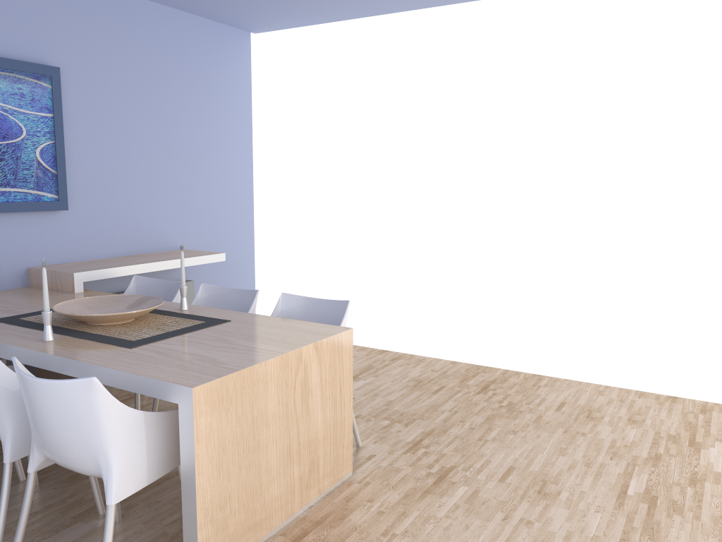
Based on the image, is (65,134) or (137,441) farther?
(65,134)

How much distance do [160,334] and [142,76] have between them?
2.63 meters

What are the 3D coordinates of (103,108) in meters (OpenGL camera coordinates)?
(-1.78, 1.13, -4.34)

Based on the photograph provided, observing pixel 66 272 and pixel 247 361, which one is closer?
pixel 247 361

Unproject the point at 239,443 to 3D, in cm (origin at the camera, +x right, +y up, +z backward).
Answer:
(-44, -62, -226)

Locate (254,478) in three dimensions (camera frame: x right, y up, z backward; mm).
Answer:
(-401, -780, -2350)

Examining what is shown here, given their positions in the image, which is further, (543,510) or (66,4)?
(66,4)

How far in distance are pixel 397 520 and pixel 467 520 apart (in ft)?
0.95

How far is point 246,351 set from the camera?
248 centimetres

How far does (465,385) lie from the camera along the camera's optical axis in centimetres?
432

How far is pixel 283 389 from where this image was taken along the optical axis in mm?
2466

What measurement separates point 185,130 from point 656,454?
399cm

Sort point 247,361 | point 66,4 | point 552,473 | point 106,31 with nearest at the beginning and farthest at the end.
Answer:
point 247,361 < point 552,473 < point 66,4 < point 106,31

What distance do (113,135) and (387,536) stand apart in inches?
132

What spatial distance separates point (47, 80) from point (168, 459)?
2.83 meters

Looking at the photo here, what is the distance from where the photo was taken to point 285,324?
2.95m

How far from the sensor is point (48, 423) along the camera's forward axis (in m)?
2.00

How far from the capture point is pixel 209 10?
16.0 feet

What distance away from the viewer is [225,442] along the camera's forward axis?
220cm

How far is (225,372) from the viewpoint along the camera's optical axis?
7.25 ft

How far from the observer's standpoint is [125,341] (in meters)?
2.61

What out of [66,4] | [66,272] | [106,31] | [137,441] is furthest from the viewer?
[106,31]

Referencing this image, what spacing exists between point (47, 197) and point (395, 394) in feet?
8.40
